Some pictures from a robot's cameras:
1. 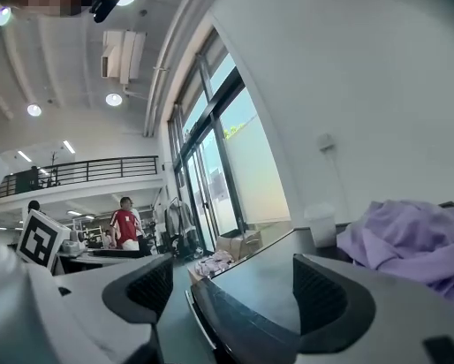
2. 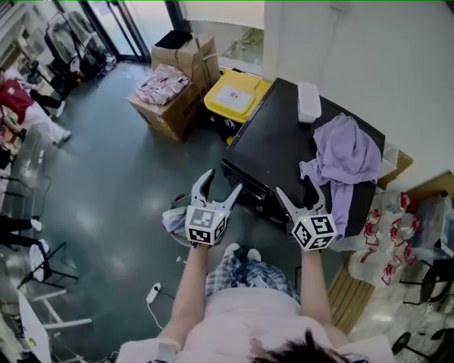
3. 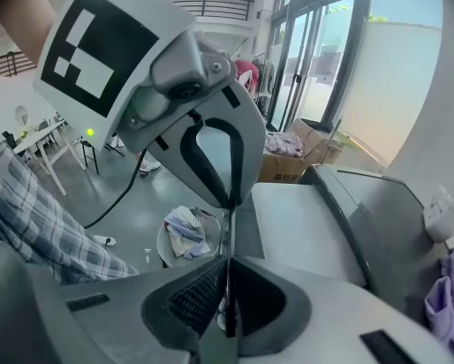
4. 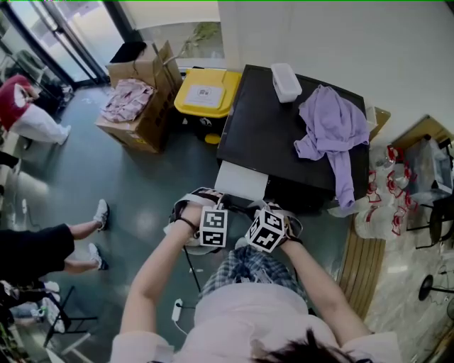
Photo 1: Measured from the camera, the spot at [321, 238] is 0.9ft away.
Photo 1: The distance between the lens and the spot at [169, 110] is 14.1ft.
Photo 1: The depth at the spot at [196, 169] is 9.5ft.
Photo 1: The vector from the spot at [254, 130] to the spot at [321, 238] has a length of 4.7ft.
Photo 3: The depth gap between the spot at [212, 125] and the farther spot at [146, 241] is 2.6ft.
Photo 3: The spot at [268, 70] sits 7.4ft from the camera.
